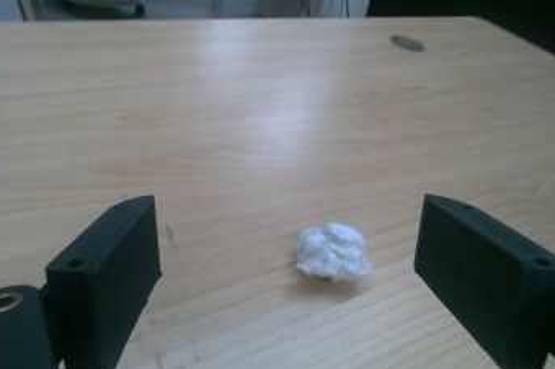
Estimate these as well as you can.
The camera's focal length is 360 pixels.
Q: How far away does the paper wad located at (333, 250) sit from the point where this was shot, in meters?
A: 0.183
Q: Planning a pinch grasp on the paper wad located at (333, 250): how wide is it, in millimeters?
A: 36
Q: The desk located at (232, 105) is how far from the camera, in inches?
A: 12.1
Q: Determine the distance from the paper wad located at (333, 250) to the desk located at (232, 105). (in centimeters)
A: 17.3
